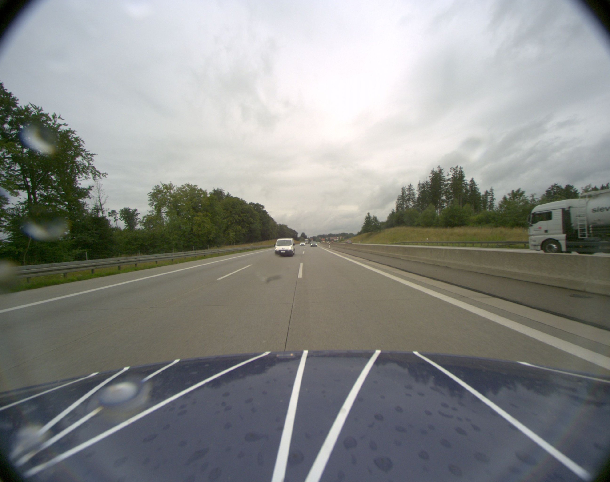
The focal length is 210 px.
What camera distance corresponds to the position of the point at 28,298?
7484 millimetres

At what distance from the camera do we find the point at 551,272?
6067 millimetres

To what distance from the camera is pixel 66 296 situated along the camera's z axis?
24.9 ft

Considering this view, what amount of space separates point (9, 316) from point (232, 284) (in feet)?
18.4

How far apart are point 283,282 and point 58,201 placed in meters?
35.8

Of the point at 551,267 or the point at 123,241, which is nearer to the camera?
the point at 551,267

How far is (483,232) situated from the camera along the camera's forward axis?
113 ft

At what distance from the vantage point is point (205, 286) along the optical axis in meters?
8.53

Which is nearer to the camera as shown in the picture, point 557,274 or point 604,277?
point 604,277

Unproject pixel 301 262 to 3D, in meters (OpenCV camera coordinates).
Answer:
(-0.33, 1.45, 16.08)

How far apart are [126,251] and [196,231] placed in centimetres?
1511

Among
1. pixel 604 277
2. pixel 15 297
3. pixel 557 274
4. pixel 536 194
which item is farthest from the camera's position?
pixel 536 194

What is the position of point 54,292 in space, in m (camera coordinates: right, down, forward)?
(-9.63, 1.89, 8.21)

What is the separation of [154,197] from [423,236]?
66943mm

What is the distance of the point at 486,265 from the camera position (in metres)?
8.23

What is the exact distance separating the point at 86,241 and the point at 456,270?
51108 millimetres

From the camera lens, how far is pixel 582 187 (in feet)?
113

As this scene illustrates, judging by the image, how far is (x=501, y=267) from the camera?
24.7ft

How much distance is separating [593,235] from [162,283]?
73.6 feet

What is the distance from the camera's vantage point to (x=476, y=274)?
8.58 m

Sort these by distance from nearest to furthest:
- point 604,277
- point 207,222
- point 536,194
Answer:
point 604,277 → point 536,194 → point 207,222

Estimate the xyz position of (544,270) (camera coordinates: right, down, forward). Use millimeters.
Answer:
(6898, 787, 6208)

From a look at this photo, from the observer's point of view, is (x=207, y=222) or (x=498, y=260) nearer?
(x=498, y=260)
